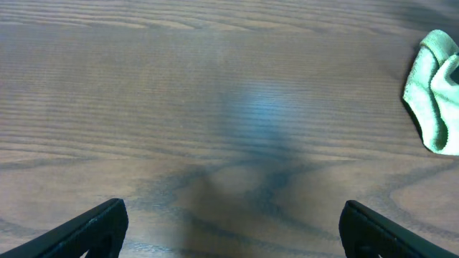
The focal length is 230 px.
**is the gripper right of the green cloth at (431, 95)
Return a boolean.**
false

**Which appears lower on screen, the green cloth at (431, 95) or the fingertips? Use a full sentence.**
In the picture, the fingertips appear lower than the green cloth at (431, 95).

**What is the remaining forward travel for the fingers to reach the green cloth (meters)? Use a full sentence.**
The fingertips would draw even with the green cloth after a forward move of 0.182 m.

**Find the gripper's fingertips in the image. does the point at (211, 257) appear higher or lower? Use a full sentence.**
The point at (211, 257) is lower in the image.

